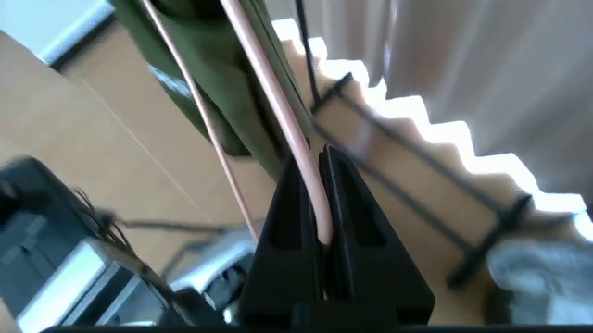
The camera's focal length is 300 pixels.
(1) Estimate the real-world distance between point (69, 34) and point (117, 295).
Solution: Just about 161.4 cm.
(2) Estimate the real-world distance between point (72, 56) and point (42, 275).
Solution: Just about 154.5 cm.
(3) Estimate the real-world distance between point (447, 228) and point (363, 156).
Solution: Just about 33.7 cm.
